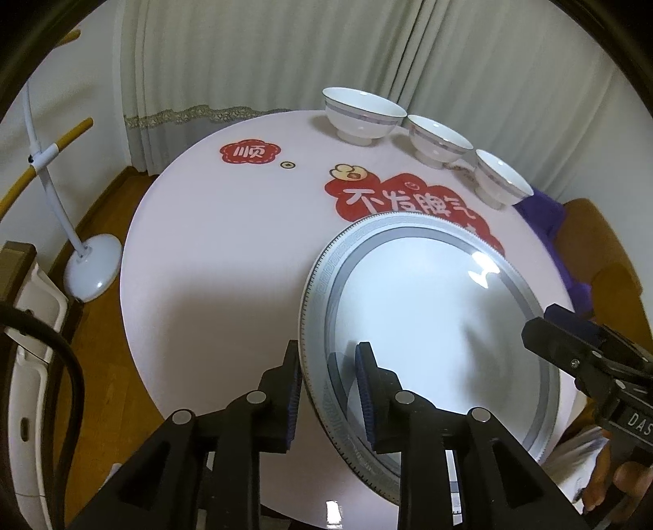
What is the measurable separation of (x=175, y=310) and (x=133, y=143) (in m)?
1.658

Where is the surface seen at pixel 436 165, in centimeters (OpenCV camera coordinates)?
(18.6, -18.8, 35.5)

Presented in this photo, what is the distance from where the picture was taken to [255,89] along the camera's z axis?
3.000ft

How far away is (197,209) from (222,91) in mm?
1150

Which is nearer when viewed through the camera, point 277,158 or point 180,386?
point 180,386

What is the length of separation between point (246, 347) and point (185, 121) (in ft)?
4.652

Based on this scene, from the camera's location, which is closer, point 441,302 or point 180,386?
point 180,386

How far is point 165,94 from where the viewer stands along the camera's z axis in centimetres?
85.3

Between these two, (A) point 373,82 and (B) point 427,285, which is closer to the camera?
(B) point 427,285

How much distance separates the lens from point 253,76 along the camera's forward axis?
0.856 metres

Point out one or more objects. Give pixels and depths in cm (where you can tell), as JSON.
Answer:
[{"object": "large white plate", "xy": [429, 327], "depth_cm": 17.5}, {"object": "white floor stand", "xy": [87, 269]}]

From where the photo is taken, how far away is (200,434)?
0.063m

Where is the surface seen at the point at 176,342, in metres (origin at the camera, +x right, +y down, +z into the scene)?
(-0.102, 0.043, 0.151)

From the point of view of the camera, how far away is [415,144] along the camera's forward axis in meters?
0.342

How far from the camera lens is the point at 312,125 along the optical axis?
37.0cm

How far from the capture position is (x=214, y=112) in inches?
39.16

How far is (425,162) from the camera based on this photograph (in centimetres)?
35.7

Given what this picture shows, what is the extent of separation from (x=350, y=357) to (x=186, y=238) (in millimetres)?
173
